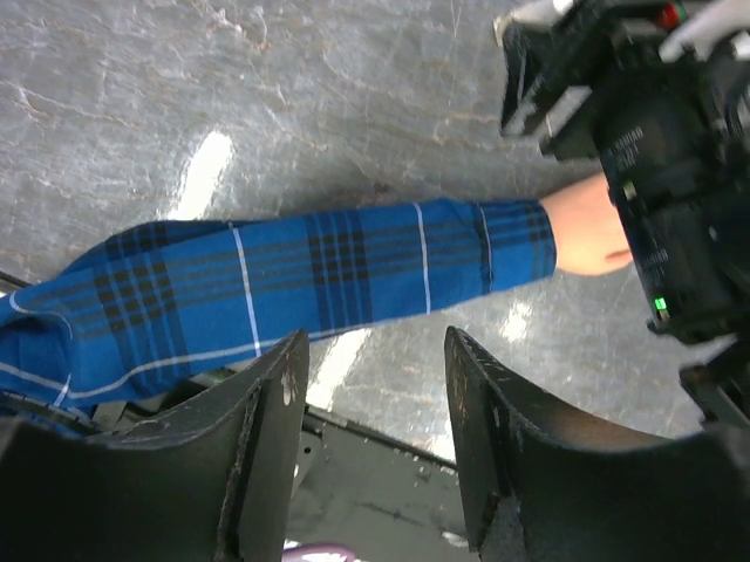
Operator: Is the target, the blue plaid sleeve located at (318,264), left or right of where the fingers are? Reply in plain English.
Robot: To reach the blue plaid sleeve located at (318,264), the hand has to go left.
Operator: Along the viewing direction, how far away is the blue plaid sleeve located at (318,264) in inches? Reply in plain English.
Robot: The camera is separated from the blue plaid sleeve located at (318,264) by 12.3 in.
